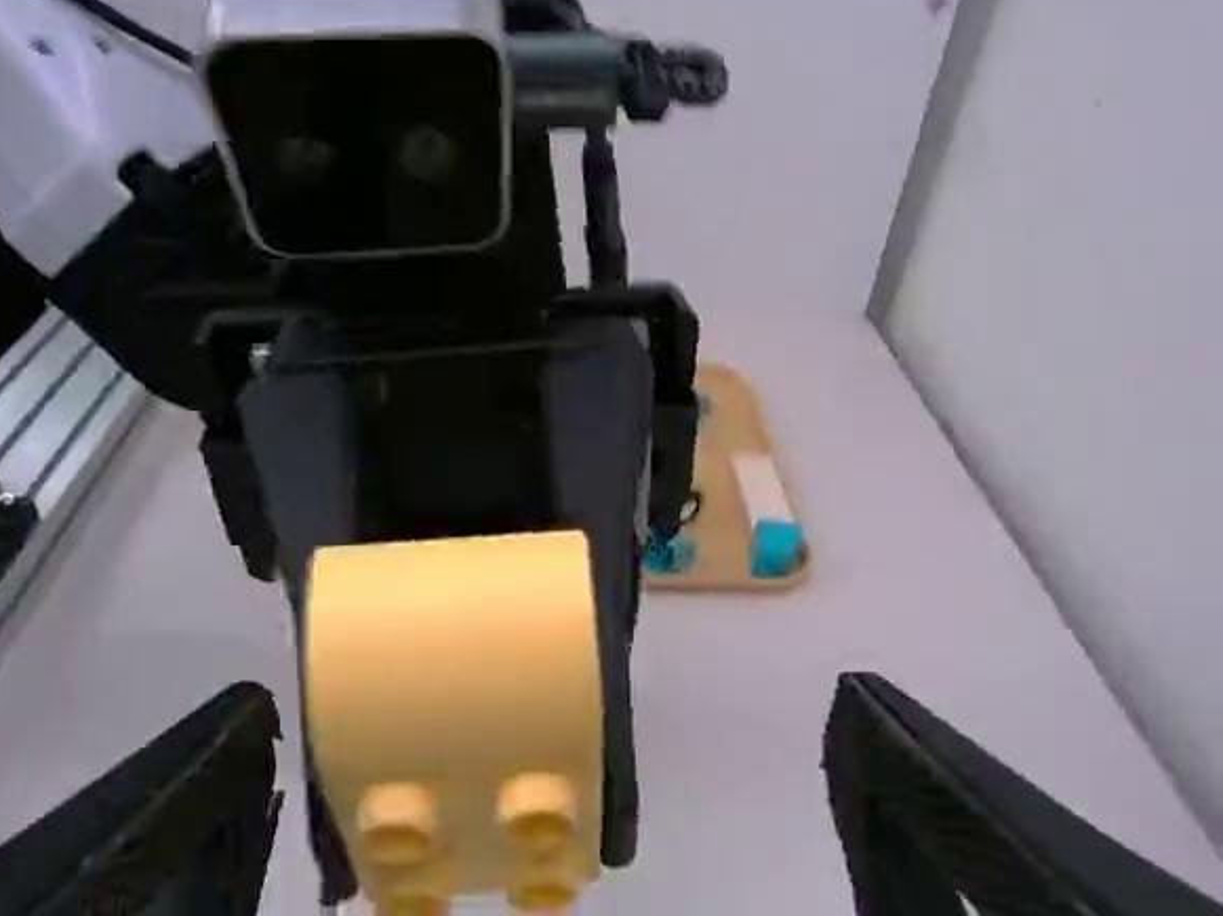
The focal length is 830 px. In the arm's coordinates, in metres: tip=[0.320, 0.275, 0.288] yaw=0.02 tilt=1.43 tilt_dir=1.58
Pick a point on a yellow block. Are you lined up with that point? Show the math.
Yellow block: pixel (453, 668)
Spot straight below the gripper: (558, 723)
Error right in the image ≈ -0.011 m
Error up in the image ≈ -0.003 m
Image right, in the arm's axes = (cos(yaw), sin(yaw)) = (cos(0.02), sin(0.02)) = (1.000, 0.020)
Image up, in the arm's axes = (-sin(yaw), cos(yaw)) = (-0.020, 1.000)
Move = error right · image right + error up · image up = -0.011 · (1.000, 0.020) + (-0.003) · (-0.020, 1.000) = (-0.011, -0.003) m
Goal = tip + move = (0.320, 0.275) + (-0.011, -0.003) = (0.309, 0.272) m
Distance to move = √((-0.011)² + (-0.003)²) = 0.011 m
Lined up (within 0.02 m)? 0.011 < 0.02, so yes
